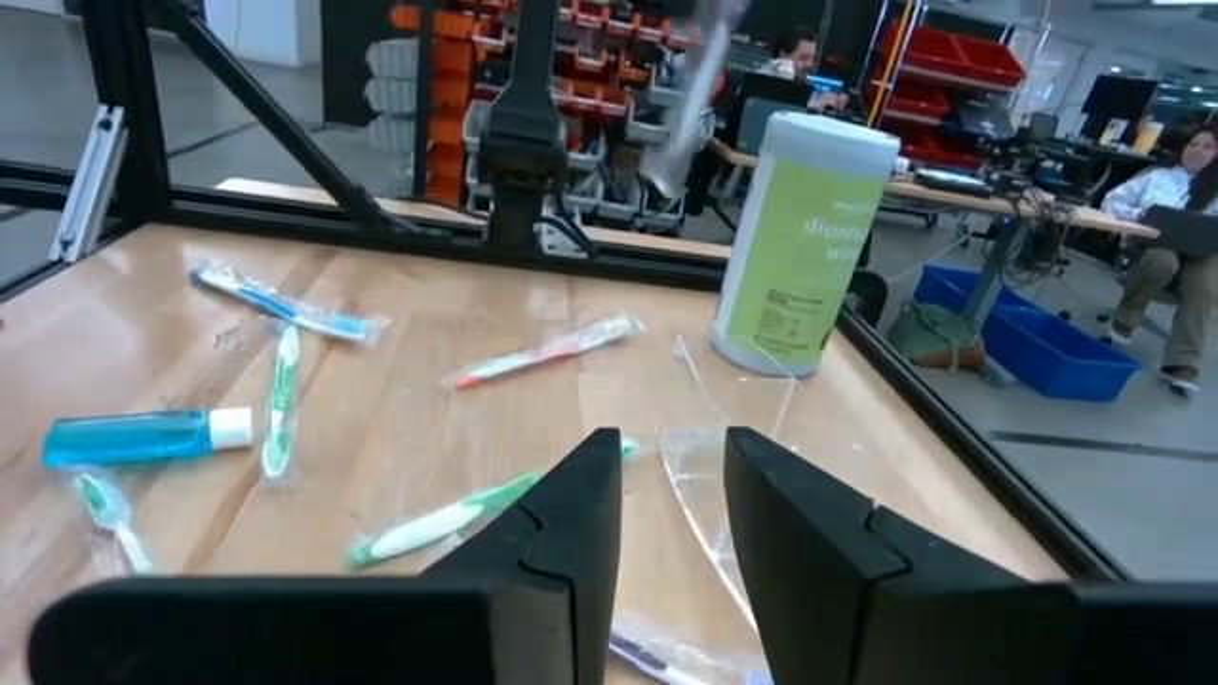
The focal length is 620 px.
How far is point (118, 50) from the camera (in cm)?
52.9
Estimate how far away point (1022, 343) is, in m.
2.67
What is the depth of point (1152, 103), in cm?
410.0
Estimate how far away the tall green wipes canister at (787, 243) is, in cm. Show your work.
Real size ≈ 9.9 cm
Endpoints: (739, 230), (855, 262)
Apparent size = √((855 - 739)² + (262 - 230)²) = 120 px
Depth = focal length × real size / apparent size = 620 × 9.9 / 120 = 51.1 cm
